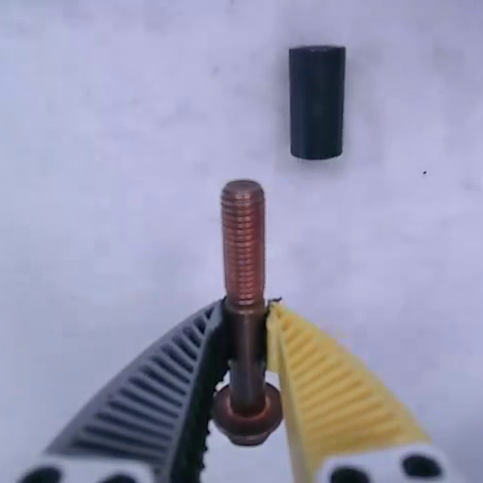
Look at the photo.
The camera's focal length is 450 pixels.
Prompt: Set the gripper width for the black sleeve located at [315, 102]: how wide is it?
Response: around 1.8 cm

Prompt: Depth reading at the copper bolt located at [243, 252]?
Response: around 10.5 cm

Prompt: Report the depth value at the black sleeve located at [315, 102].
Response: around 14.5 cm

